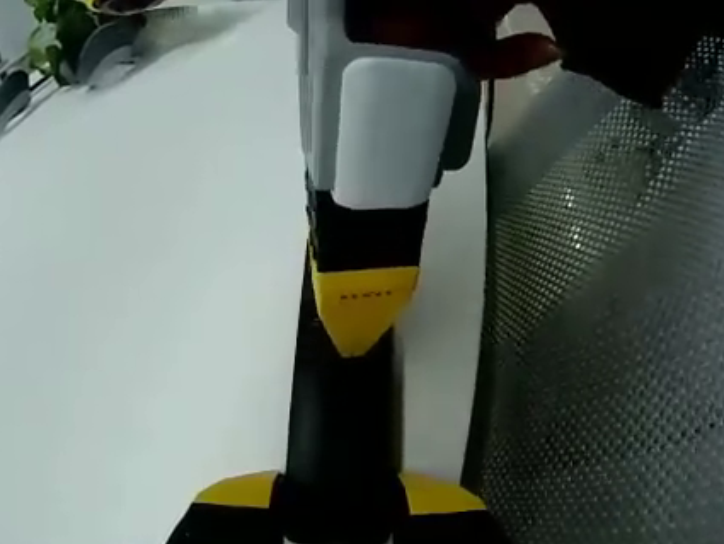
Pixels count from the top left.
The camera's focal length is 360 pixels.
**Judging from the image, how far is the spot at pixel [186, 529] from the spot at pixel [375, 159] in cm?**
~9.2 cm

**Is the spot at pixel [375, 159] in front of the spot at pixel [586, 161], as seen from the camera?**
Yes

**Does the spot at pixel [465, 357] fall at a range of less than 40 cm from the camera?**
Yes

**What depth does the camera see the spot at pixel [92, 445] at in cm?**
~11.6 cm

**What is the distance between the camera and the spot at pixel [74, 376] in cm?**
~13.5 cm

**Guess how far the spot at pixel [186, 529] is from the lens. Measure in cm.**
~6.2 cm

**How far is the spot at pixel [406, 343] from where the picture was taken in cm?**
~15.2 cm

